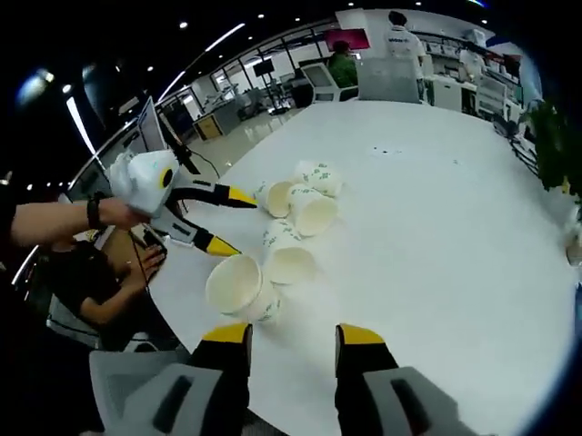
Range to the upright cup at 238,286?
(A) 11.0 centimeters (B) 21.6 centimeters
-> (B)
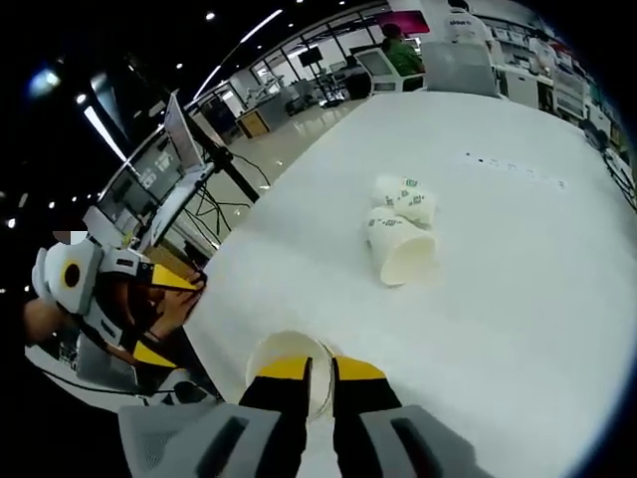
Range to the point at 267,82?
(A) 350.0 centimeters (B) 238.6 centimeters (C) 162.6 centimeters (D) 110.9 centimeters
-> (A)
